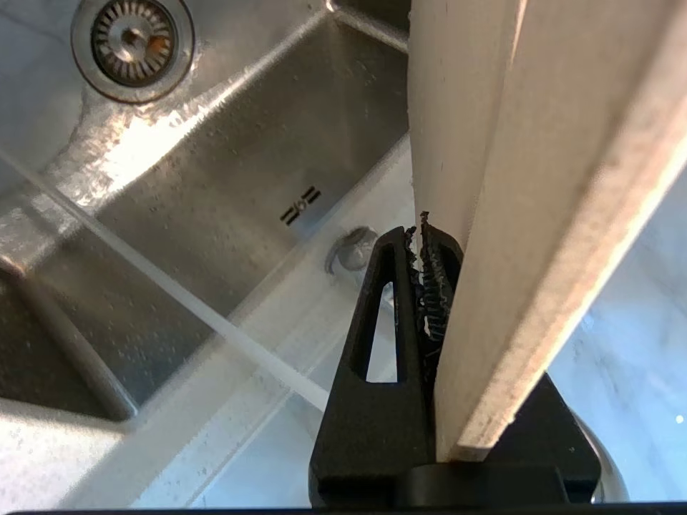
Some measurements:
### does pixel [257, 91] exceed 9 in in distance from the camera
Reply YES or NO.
YES

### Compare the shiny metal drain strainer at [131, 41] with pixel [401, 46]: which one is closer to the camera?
shiny metal drain strainer at [131, 41]

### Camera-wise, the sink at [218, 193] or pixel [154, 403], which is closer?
pixel [154, 403]

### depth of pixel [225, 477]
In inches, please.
18.6

